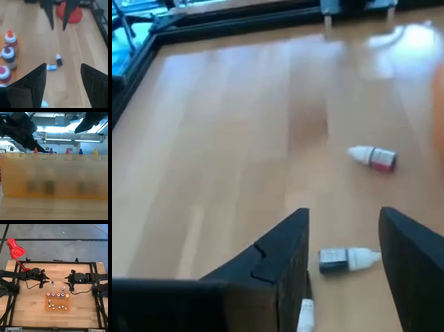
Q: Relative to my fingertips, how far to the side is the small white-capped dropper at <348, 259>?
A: Right: 1.9 centimeters.
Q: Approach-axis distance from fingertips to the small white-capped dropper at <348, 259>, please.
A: 9.8 centimeters.
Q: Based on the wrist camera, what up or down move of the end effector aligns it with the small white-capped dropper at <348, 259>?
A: Down: 8.7 centimeters.
